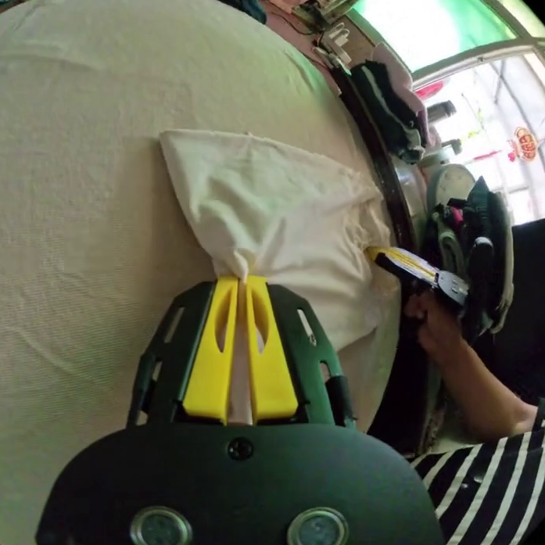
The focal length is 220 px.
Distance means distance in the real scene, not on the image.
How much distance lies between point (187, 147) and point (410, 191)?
595mm

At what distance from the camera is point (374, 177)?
43.3 cm

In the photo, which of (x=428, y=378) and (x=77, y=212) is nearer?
(x=77, y=212)

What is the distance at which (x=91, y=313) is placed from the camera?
0.344ft

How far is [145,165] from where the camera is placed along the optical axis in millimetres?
138

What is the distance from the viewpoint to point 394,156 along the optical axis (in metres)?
0.454

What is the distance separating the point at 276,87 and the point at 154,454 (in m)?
0.395

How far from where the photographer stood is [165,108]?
0.151 m

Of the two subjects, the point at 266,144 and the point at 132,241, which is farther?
the point at 266,144

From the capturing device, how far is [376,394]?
33.5 centimetres

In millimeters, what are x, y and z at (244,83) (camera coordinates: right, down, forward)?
(-28, -244, 222)

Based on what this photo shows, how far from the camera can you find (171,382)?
0.203ft

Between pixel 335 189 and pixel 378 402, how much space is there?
14.35 inches

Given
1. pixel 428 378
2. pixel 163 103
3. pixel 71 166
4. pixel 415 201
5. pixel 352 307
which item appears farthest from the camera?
pixel 415 201

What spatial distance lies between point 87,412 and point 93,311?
6.8 centimetres

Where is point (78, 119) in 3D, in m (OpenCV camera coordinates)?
(-0.144, -0.122, 0.101)

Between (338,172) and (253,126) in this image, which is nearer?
(253,126)

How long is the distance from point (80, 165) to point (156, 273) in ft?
0.325

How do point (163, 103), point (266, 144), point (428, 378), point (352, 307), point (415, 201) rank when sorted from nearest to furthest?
point (163, 103) → point (266, 144) → point (352, 307) → point (428, 378) → point (415, 201)

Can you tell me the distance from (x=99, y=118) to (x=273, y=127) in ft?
0.633

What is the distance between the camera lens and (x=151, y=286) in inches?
5.24

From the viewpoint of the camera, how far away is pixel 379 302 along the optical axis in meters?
0.326

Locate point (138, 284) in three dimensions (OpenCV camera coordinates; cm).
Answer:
(-8.8, 0.7, 12.8)
